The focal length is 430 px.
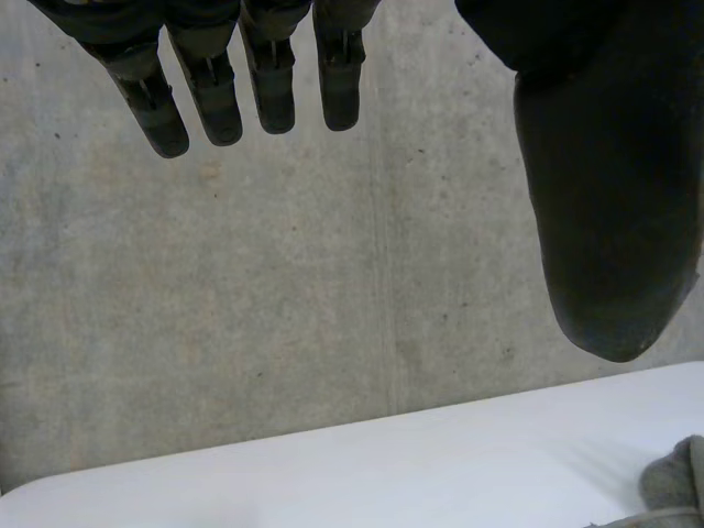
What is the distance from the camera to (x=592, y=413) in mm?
669

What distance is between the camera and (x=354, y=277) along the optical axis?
2.240 ft

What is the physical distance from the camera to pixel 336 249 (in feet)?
2.21

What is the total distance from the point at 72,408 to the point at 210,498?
0.842 feet

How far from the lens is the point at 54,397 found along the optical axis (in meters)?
0.60

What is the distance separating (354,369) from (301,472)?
18.4 centimetres

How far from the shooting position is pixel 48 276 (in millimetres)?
590

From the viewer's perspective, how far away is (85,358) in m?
0.61

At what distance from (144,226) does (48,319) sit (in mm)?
182

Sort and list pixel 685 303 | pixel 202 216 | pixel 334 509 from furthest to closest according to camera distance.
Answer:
pixel 685 303, pixel 202 216, pixel 334 509

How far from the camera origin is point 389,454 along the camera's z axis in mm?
587

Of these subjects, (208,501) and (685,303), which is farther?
(685,303)

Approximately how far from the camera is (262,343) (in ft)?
2.16

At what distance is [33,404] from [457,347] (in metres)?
0.64

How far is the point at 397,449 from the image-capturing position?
0.60 metres

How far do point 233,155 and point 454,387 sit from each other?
516 millimetres

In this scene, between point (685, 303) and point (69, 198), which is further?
point (685, 303)

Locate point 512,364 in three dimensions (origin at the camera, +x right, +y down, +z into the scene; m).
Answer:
(0.278, 0.170, 0.752)

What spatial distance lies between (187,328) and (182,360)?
0.05m

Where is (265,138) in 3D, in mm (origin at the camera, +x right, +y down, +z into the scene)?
(-130, -192, 639)

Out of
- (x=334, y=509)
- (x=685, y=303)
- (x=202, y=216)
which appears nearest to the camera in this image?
(x=334, y=509)

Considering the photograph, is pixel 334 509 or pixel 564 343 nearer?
pixel 334 509

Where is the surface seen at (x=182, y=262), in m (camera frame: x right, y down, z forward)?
(-0.248, -0.008, 0.626)
